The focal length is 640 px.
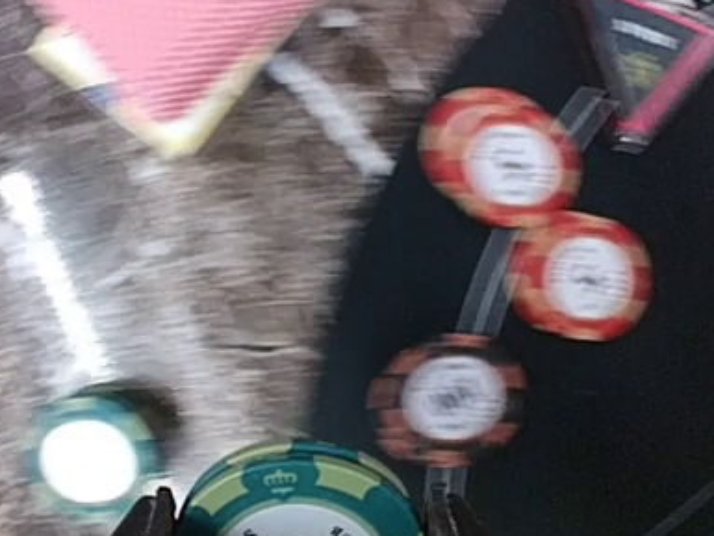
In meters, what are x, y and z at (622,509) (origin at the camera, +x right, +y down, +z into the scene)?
(0.094, 0.086, 0.201)

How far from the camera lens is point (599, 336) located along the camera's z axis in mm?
196

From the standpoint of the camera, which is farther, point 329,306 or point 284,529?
point 329,306

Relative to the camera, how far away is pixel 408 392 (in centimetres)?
18.8

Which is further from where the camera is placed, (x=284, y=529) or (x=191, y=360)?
(x=191, y=360)

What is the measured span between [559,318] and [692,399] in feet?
0.214

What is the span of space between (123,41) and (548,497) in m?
0.196

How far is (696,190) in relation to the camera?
0.206 m

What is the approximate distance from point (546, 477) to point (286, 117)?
0.147 m

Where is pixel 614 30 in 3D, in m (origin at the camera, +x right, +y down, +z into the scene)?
(0.093, -0.081, 0.201)

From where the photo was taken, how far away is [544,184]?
196 millimetres

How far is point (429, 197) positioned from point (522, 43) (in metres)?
0.064

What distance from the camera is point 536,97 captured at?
8.02 inches

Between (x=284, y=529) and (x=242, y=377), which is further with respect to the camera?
(x=242, y=377)

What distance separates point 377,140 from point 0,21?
0.146m

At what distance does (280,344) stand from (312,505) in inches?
4.38

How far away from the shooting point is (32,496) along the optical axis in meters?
0.191

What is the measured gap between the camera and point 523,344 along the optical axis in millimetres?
201

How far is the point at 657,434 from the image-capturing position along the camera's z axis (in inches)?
7.98

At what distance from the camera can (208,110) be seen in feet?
0.590

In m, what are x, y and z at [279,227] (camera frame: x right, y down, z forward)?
(-0.025, -0.013, 0.200)
